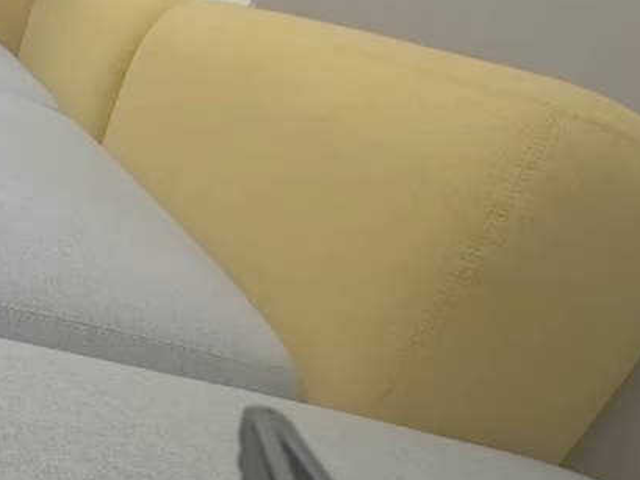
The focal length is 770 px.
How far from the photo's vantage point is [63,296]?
67.5 centimetres

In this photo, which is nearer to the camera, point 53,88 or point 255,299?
point 255,299

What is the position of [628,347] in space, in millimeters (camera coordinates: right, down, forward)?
(318, 121, 929)

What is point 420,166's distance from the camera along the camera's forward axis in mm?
872

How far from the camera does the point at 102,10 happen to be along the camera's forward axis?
6.322ft

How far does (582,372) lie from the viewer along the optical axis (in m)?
0.914

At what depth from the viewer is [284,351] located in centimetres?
85.2

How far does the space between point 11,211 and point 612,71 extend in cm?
78.3

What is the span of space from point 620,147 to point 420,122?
186 millimetres

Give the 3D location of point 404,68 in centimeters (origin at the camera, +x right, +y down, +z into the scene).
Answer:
(8.9, -19.4, 99.3)

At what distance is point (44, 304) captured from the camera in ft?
2.150

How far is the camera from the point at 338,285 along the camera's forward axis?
0.899 meters

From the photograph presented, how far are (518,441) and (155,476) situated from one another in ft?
2.021

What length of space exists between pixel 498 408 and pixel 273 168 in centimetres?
42.6

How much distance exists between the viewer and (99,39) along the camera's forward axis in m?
1.862

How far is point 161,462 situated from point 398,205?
0.521m

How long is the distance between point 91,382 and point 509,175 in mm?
482

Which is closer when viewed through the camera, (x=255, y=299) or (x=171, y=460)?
(x=171, y=460)

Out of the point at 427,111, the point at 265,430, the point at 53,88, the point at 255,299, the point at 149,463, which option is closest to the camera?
the point at 265,430

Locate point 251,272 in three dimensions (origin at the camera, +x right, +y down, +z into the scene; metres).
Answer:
(-0.089, 0.043, 1.045)

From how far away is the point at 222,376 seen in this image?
758mm

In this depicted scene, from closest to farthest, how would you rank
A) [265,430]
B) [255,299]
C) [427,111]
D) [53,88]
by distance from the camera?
[265,430] < [427,111] < [255,299] < [53,88]
